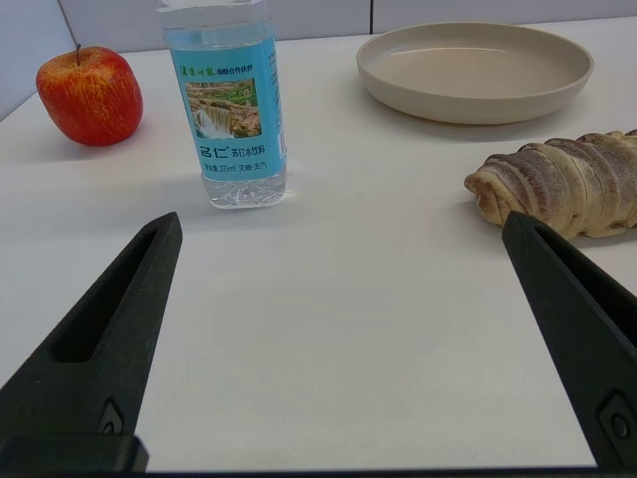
Q: Can I get the width of the red apple (centimeters)?
A: 7.6 centimeters
